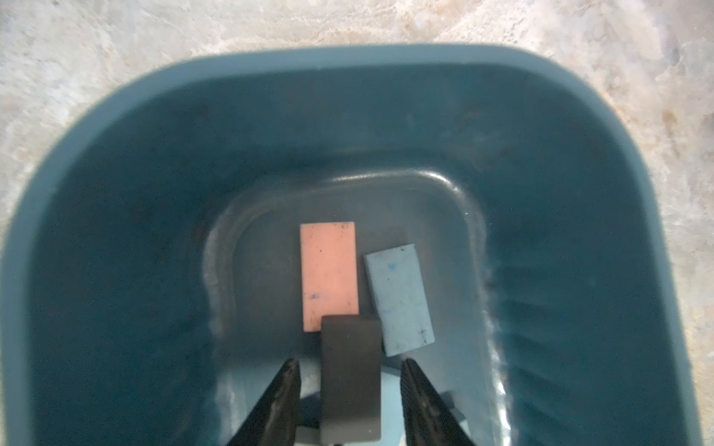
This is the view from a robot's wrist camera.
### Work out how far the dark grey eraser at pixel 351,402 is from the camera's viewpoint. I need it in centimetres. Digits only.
10.0

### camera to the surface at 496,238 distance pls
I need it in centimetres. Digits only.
12.4

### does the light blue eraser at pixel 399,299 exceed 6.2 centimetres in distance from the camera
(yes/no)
Yes

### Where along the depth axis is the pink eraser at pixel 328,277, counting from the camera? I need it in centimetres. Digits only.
11.0

